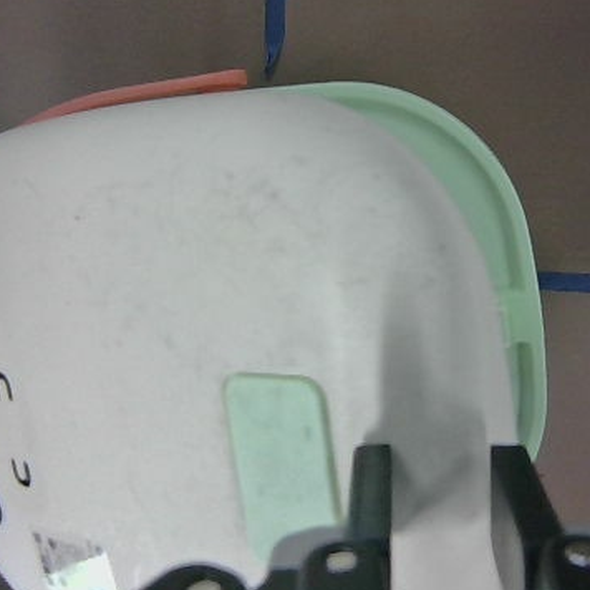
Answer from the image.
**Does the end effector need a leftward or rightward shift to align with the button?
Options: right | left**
left

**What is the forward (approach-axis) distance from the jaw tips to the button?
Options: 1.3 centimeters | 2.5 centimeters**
1.3 centimeters

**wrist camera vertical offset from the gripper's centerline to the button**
up 0.8 centimeters

